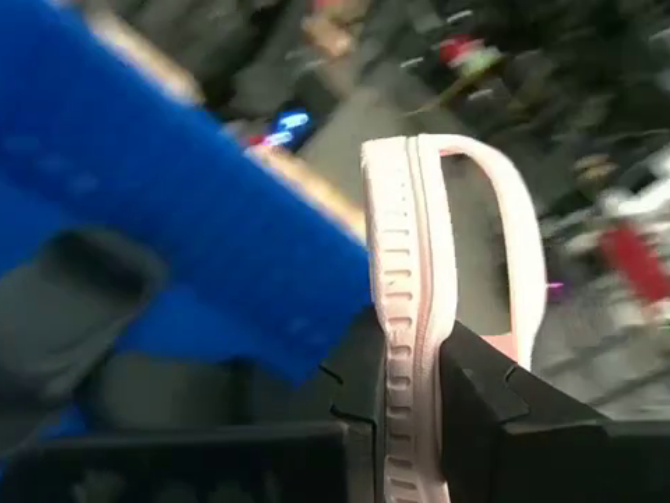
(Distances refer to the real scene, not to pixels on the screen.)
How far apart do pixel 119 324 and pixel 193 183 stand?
0.531 feet

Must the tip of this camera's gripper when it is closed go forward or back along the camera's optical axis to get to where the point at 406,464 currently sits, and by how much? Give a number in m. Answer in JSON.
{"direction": "back", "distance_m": 0.023}

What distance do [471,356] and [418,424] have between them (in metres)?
0.018

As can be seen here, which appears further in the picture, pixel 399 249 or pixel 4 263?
pixel 4 263

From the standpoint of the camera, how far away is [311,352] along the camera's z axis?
599 millimetres

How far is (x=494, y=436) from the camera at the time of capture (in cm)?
6.2

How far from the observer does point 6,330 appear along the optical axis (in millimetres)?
340

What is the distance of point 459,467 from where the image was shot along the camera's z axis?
7.6cm

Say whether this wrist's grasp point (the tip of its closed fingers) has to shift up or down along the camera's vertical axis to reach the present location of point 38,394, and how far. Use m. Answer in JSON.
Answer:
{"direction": "down", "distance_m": 0.084}

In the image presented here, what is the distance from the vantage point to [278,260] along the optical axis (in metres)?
0.524

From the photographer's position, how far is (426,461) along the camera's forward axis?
0.084 m

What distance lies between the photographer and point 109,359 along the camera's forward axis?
1.440ft

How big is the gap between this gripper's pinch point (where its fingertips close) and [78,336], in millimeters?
341

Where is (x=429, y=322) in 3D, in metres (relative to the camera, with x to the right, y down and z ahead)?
(0.019, 0.014, 0.089)

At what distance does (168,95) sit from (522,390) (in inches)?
17.86

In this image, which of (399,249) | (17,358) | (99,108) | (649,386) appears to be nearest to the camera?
(399,249)

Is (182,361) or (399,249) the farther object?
(182,361)

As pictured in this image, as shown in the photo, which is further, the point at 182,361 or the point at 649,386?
the point at 649,386

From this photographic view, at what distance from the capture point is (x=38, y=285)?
1.217 feet

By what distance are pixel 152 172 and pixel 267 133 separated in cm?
24.3

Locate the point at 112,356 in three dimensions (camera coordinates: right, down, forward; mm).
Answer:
(-207, 99, 443)

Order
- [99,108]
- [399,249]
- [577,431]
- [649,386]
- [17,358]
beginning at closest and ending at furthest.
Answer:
[577,431], [399,249], [17,358], [99,108], [649,386]

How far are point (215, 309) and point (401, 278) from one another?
51.2 cm

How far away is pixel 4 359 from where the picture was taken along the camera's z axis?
330mm

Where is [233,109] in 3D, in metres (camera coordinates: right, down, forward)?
(-0.145, -0.206, 0.672)

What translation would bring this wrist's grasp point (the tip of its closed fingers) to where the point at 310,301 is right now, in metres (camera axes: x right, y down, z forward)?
(-0.047, 0.041, 0.443)

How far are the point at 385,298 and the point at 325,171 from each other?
2881 mm
